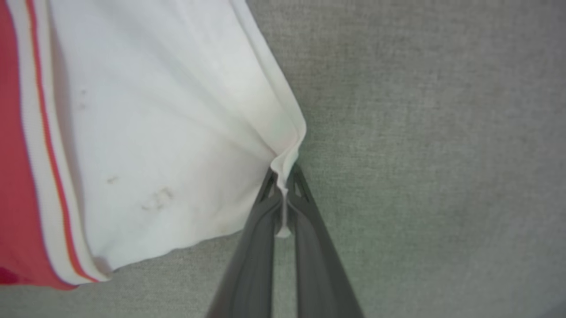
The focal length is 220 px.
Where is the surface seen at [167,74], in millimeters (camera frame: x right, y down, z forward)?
(-45, -33, 85)

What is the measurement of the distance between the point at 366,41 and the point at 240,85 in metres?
0.05

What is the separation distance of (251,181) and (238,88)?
0.131ft

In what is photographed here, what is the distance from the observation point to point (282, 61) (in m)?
0.09

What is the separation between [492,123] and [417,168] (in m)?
0.04

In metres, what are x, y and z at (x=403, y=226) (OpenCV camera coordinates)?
(0.060, 0.035, 0.105)

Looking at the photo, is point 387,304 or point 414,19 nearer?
point 414,19

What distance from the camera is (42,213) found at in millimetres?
96

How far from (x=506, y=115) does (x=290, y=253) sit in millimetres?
121

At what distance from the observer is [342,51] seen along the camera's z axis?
0.288ft

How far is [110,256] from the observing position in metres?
0.10

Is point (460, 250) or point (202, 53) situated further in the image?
point (460, 250)

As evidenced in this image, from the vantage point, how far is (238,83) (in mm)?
86

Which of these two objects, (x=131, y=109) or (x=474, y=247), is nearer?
(x=131, y=109)

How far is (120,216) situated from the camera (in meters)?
0.10

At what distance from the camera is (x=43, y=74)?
8.2cm

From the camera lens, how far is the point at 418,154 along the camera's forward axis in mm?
97

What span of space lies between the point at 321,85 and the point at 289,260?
0.09 meters

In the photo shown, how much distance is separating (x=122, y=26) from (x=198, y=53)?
0.03 metres

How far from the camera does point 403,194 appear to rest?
101mm

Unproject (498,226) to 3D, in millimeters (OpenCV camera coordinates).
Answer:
(113, 37, 107)
